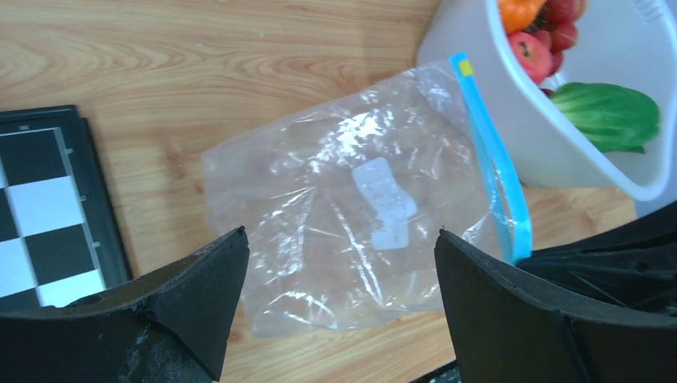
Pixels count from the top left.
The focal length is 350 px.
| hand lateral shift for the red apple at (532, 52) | 21.7 cm right. |
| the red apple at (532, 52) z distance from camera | 39.6 cm. |
